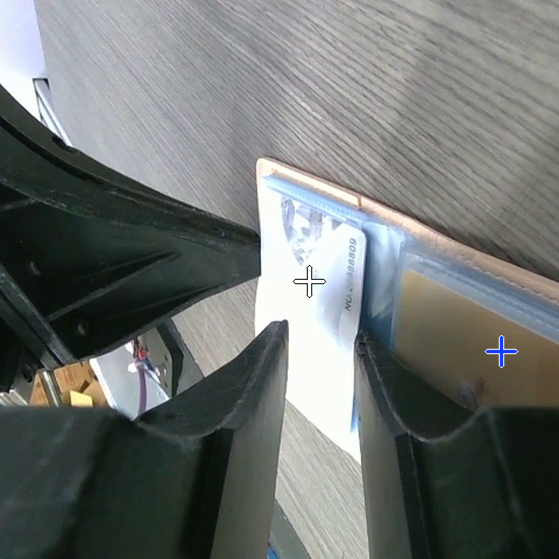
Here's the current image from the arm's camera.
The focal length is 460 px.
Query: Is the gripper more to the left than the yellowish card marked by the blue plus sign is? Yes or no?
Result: Yes.
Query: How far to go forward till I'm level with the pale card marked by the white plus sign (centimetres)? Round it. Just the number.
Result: 2
